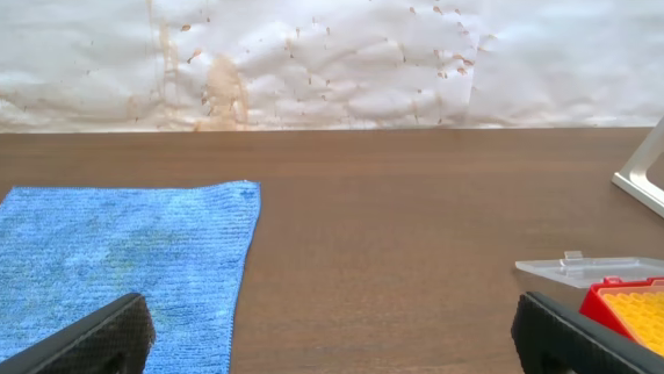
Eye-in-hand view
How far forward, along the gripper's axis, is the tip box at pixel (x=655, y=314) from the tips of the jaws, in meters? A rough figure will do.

Around 0.13 m.

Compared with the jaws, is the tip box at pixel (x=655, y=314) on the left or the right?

Right.

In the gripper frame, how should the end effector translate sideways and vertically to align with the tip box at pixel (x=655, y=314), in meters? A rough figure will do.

Right 0.22 m, down 0.12 m.

